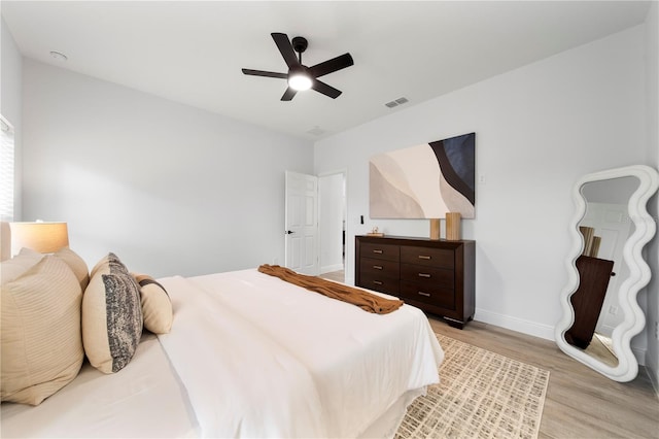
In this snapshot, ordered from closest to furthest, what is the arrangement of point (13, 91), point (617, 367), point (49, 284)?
point (49, 284)
point (617, 367)
point (13, 91)

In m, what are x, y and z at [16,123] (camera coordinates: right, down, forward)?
(-2.99, -0.92, 2.37)

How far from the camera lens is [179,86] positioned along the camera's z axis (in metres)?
3.04

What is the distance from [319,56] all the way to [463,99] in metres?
1.88

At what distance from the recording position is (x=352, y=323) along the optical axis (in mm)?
1430

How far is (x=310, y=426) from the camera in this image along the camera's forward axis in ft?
2.88

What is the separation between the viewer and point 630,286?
187cm

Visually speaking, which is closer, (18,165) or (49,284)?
(49,284)

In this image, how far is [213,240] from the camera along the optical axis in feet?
12.6

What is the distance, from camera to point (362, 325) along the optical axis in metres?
1.41

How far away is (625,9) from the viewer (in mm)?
1916

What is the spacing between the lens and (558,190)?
2480 millimetres

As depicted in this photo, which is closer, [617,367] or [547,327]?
[617,367]

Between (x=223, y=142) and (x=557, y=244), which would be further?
(x=223, y=142)

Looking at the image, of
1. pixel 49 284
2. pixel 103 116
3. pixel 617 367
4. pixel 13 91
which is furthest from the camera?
pixel 103 116

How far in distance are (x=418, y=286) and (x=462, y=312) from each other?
20.8 inches

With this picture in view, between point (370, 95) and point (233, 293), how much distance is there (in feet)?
9.35

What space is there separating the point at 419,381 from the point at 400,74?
2912mm

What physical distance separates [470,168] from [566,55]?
1290 mm

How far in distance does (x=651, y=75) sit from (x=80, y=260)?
4161mm

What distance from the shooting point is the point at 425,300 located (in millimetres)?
2957

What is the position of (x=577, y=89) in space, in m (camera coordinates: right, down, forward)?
(2.37, -1.25, 2.37)

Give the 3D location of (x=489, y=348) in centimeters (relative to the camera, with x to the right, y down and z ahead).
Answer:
(151, 122, 233)
